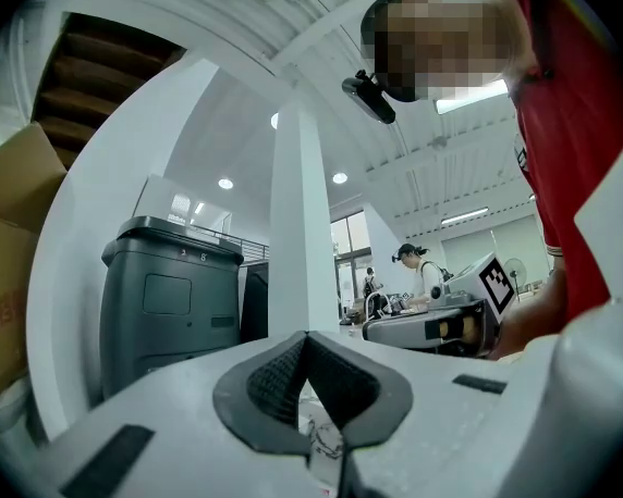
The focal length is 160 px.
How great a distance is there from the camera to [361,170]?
229.4 centimetres

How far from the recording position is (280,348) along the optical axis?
0.256 ft

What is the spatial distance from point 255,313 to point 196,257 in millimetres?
516

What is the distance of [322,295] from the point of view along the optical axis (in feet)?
2.121

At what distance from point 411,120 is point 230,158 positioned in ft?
10.184

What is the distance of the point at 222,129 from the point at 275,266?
289.1 centimetres

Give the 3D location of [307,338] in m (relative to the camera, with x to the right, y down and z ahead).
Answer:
(-0.002, 0.058, 0.098)

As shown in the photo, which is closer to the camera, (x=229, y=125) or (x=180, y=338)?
(x=180, y=338)

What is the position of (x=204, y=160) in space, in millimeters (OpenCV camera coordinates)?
(-2152, -1822, 2729)

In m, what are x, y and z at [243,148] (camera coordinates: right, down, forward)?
(-1.245, -1.887, 2.644)

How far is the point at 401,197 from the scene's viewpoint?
10.002 feet

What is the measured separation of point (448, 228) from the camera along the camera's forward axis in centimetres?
432.0

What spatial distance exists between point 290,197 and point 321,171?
319mm

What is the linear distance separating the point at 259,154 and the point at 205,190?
1.864 metres

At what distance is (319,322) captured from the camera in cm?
59.2

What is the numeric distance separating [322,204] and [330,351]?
80.6cm

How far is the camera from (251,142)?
8.384ft

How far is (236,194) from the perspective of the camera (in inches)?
153.30

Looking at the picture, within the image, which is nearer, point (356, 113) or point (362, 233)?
point (356, 113)

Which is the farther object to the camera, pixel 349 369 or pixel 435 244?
pixel 435 244

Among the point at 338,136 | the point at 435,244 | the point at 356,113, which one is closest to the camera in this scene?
the point at 356,113

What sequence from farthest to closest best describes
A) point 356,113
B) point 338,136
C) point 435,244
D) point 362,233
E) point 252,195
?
1. point 362,233
2. point 435,244
3. point 252,195
4. point 338,136
5. point 356,113

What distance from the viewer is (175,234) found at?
0.440 metres
